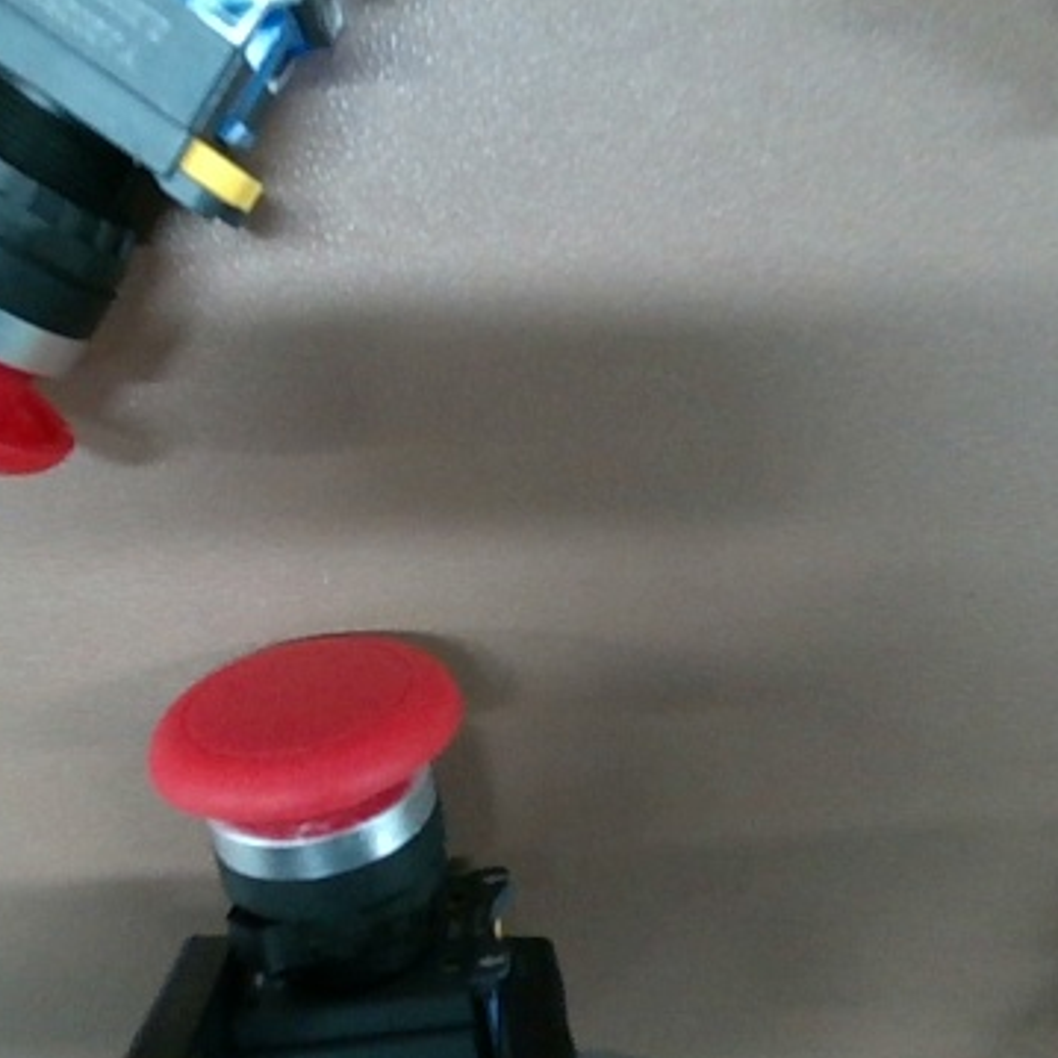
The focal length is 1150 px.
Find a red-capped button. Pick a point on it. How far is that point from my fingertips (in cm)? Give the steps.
Where the fingertips would meet: pixel (364, 1004), depth ≈ 16.4 cm
Red-capped button: pixel (305, 738), depth ≈ 13.7 cm
Ahead = object depth − fingertip depth = 13.7 − 16.4 = -2.7 cm
Right of the fingertips ≈ -0.5 cm
Down from the fingertips ≈ -4.2 cm
Total distance = √(ahead² + right² + down²) = √((-2.7)² + (-0.5)² + (-4.2)²) = 5.0 cm
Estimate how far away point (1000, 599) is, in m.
0.156
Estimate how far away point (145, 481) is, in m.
0.152
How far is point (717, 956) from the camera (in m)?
0.172
